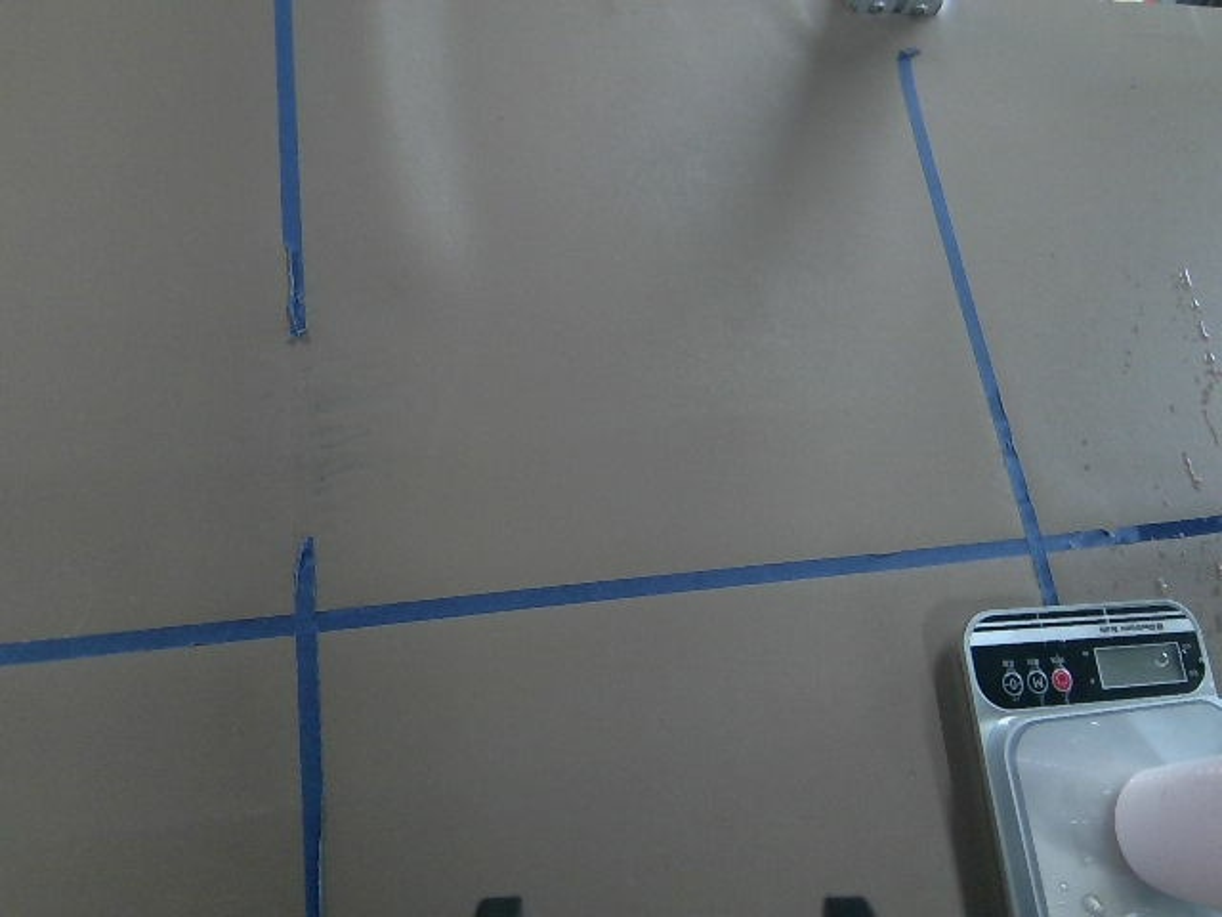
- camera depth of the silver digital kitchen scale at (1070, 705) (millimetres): 464
